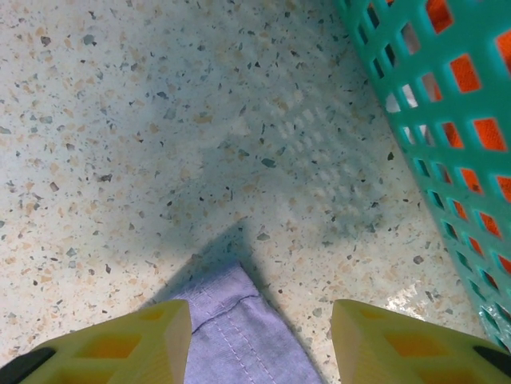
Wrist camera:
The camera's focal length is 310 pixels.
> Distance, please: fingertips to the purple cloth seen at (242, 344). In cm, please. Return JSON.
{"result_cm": 3.0}
